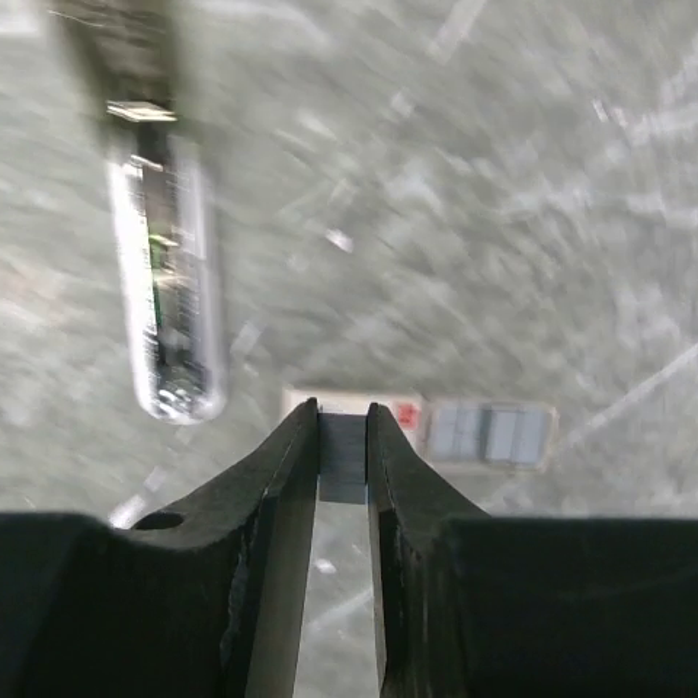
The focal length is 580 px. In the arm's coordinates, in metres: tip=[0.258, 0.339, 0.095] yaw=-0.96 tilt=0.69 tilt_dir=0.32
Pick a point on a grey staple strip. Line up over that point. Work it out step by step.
Grey staple strip: pixel (342, 466)
Spot straight below the gripper: (342, 417)
Offset right in the picture ≈ -0.001 m
Offset up in the picture ≈ -0.009 m
Picture right, in the arm's axes = (cos(yaw), sin(yaw)) = (cos(-0.96), sin(-0.96)) = (0.574, -0.819)
Picture up, in the arm's axes = (-sin(yaw), cos(yaw)) = (0.819, 0.574)
Move = offset right · picture right + offset up · picture up = -0.001 · (0.574, -0.819) + (-0.009) · (0.819, 0.574) = (-0.008, -0.004) m
New position = tip + move = (0.258, 0.339) + (-0.008, -0.004) = (0.250, 0.335) m
Length of the move = √((-0.008)² + (-0.004)²) = 0.009 m
Lined up already (within 0.02 m)? 0.009 < 0.02, so yes
